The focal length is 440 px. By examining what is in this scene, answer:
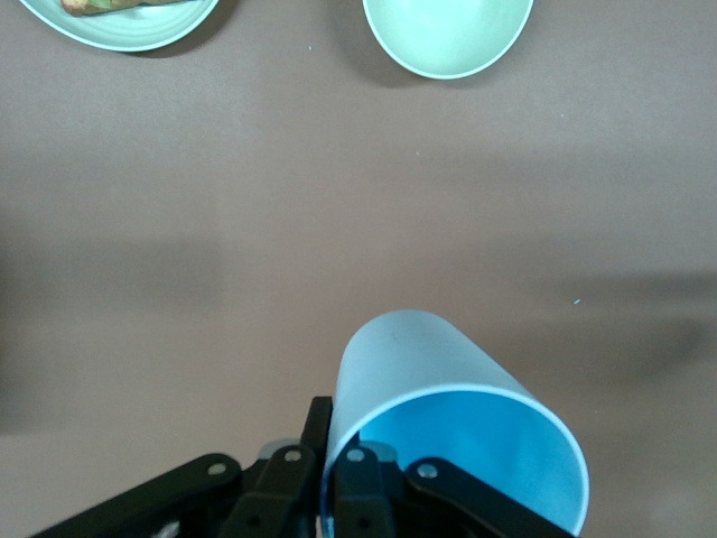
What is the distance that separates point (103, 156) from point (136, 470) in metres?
0.370

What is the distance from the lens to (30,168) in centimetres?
40.3

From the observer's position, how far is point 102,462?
1.695ft

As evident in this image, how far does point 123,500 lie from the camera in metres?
0.098

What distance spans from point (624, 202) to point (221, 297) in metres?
0.435

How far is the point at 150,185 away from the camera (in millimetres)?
415

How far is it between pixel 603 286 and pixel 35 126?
593 millimetres

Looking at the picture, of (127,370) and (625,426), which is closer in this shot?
(127,370)

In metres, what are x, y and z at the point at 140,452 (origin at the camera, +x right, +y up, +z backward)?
(-0.265, -0.214, -0.515)

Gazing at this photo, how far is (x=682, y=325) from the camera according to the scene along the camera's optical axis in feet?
1.658

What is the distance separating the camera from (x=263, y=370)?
0.489 metres

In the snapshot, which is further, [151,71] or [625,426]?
[625,426]

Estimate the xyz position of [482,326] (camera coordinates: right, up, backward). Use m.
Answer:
(0.135, -0.060, -0.489)

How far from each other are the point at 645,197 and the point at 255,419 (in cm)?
49.5

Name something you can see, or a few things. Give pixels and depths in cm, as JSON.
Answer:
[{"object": "cup", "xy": [421, 363], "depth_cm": 13.4}]

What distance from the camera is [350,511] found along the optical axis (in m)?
0.089

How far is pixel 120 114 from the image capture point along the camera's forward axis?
39.3 centimetres

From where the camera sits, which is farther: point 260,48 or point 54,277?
point 54,277
